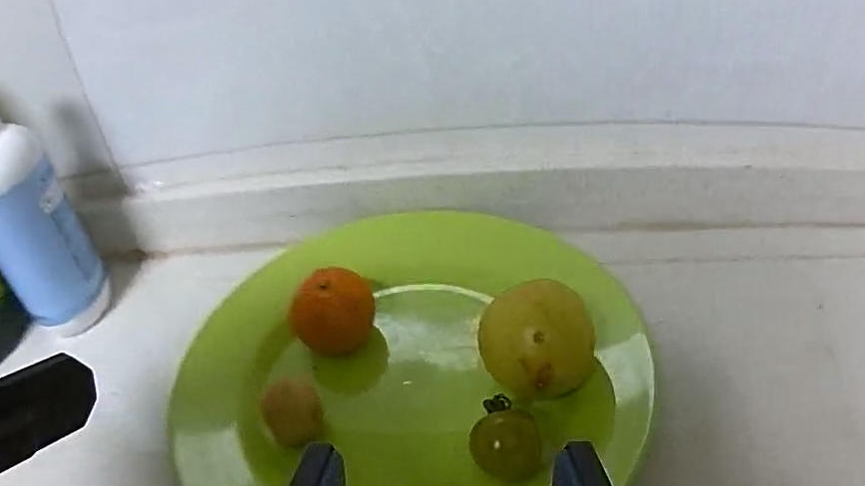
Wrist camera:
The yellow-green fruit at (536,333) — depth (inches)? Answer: 9.3 in
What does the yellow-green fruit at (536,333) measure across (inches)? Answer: 1.8 in
